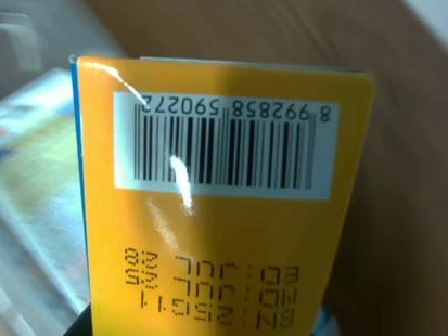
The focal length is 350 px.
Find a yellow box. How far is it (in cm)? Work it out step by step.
Position in the image: (222, 142)
Edges: (86, 217), (341, 226)
Apparent span = sqrt((341 - 86)^2 + (226 - 217)^2) = 255 px
Actual span ≈ 4.1 cm
Distance from the camera = focal length * actual span / apparent span = 350 * 4.1 / 255 = 5.6 cm
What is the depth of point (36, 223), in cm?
26.9
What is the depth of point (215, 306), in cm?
5.7
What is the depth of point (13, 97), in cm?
29.0
